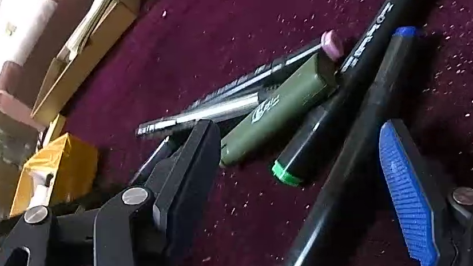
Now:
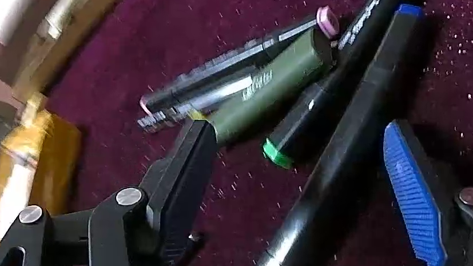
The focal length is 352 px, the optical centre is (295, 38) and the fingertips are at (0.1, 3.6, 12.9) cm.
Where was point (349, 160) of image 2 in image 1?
[354, 177]
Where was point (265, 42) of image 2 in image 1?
[273, 66]
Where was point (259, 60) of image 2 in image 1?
[267, 83]
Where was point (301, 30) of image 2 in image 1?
[307, 54]
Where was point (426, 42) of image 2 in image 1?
[426, 63]
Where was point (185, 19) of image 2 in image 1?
[199, 43]
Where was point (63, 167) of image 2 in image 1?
[81, 186]
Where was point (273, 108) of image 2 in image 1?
[280, 130]
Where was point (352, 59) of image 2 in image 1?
[354, 81]
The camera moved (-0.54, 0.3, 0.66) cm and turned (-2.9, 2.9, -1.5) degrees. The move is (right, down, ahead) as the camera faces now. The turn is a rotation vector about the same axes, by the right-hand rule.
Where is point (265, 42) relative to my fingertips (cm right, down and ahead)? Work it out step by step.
Match in image 1: (273, 66)
Lens distortion: small
Without the rotation = (273, 66) rotated by (2.9, -2.9, 1.5) degrees = (255, 47)
Disparity in x = 255 − 265 = -10 px
Pixels from centre = 255 − 295 = -40 px
Depth = (focal length × move right − pixels from centre × move ahead) / disparity = (352 × (-0.54) − (-40) × 0.66) / (-10) = (-190.08 − (-26.4)) / (-10) = -163.68 / (-10) = 16.4 cm
Right of the camera = (x − centre x) × depth / focal length = (265 − 295) × 16.4 / 352 = -1.4 cm
Down from the camera = (y − centre y) × depth / focal length = (42 − 38) × 16.4 / 352 = 0.2 cm
Offset = (right, down, depth) − fingertips = (-1.4, 0.2, 16.4) − (0.1, 3.6, 12.9) = (-1.5, -3.4, 3.5) cm
Would the fingertips close on that exact spot? no
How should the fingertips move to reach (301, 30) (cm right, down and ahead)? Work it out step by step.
Match in image 1: (307, 54)
Lens distortion: small
Without the rotation = (307, 54) rotated by (2.9, -2.9, 1.5) degrees = (289, 36)
Disparity in x = 289 − 301 = -12 px
Pixels from centre = 289 − 295 = -6 px
Depth = (focal length × move right − pixels from centre × move ahead) / disparity = (352 × (-0.54) − (-6) × 0.66) / (-12) = (-190.08 − (-3.96)) / (-12) = -186.12 / (-12) = 15.5 cm
Right of the camera = (x − centre x) × depth / focal length = (301 − 295) × 15.5 / 352 = 0.3 cm
Down from the camera = (y − centre y) × depth / focal length = (30 − 38) × 15.5 / 352 = -0.4 cm
Offset = (right, down, depth) − fingertips = (0.3, -0.4, 15.5) − (0.1, 3.6, 12.9) = (0.2, -4.0, 2.6) cm
Would the fingertips close on that exact spot? no
